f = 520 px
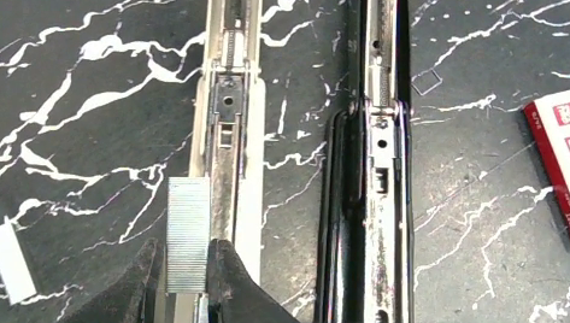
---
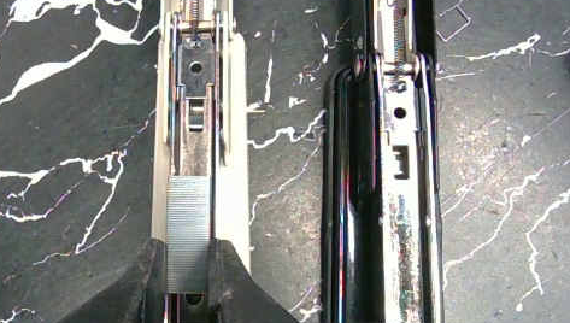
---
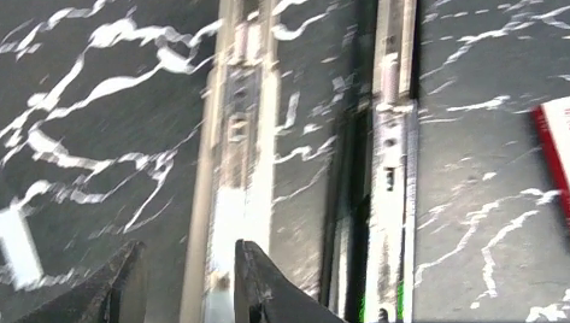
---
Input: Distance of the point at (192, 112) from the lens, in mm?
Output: ~248 mm
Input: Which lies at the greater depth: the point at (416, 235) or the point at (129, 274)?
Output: the point at (416, 235)
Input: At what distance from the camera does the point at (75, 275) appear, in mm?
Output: ~224 mm
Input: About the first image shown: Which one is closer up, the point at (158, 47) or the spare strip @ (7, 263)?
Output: the spare strip @ (7, 263)
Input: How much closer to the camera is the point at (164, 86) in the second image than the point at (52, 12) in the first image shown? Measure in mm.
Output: 87 mm
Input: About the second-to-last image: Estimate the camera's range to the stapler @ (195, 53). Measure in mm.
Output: ~171 mm
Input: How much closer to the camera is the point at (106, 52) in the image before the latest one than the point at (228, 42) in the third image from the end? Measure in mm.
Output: 37 mm
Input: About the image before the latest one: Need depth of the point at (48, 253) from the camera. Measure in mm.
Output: ~181 mm
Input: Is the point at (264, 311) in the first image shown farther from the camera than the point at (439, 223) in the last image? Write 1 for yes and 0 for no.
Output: 0
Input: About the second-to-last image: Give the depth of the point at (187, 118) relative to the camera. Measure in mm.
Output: ~167 mm
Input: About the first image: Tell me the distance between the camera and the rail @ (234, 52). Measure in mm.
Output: ~232 mm
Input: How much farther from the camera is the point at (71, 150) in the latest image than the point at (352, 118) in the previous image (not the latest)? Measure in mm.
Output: 56 mm
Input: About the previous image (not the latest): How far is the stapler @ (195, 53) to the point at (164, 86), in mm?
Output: ~15 mm
